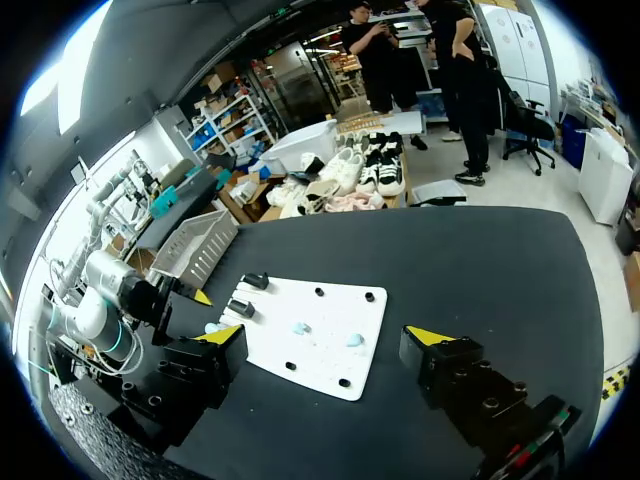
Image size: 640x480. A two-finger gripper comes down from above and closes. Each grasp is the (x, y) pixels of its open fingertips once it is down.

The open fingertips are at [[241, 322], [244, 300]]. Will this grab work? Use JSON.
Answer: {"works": true}

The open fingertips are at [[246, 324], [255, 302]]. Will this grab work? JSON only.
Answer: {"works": true}

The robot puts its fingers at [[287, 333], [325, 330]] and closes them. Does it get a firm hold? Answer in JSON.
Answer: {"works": true}

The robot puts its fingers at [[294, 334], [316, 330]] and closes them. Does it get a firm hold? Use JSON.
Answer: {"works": true}

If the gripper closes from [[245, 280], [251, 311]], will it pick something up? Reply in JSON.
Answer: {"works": false, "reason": "blocked"}

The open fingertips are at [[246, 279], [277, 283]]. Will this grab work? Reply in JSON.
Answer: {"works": true}

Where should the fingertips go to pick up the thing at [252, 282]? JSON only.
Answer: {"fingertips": [[255, 270], [263, 299]]}

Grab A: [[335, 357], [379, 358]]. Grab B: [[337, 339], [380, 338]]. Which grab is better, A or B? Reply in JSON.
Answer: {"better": "B", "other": "slips"}

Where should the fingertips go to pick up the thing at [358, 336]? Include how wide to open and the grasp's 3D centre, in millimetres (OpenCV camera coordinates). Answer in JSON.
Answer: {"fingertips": [[345, 355], [370, 333]], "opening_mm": 42, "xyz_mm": [41, 116, 241]}

